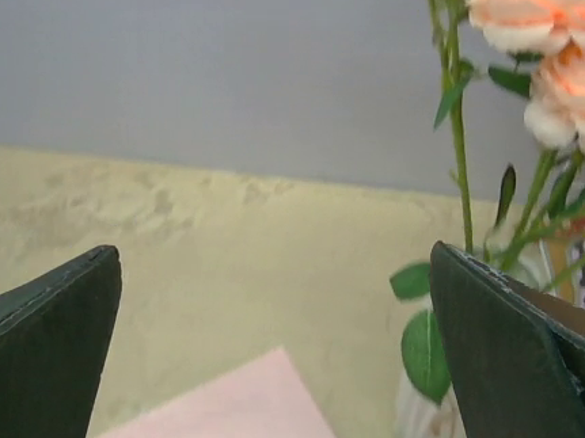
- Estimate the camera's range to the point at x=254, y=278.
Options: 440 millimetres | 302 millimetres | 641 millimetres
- 641 millimetres
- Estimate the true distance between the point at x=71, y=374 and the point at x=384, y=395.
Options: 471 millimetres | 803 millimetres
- 471 millimetres
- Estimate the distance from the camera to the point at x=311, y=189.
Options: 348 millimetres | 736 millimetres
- 736 millimetres
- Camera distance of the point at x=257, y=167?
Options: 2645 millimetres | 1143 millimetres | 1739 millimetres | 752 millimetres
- 752 millimetres
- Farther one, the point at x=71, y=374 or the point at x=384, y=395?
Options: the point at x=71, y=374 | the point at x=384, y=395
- the point at x=384, y=395
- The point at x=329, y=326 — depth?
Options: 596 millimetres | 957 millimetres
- 596 millimetres
